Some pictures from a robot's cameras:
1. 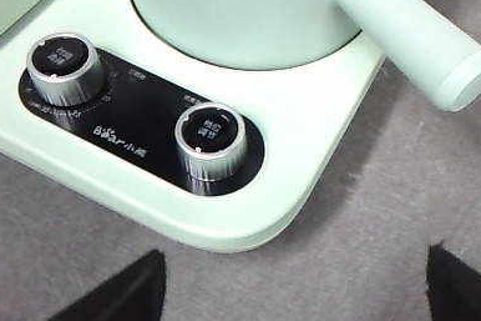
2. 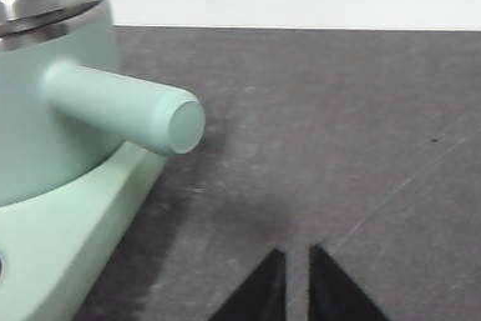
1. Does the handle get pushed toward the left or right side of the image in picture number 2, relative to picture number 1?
left
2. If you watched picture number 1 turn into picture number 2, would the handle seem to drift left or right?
left
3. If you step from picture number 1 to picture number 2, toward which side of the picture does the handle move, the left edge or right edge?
left edge
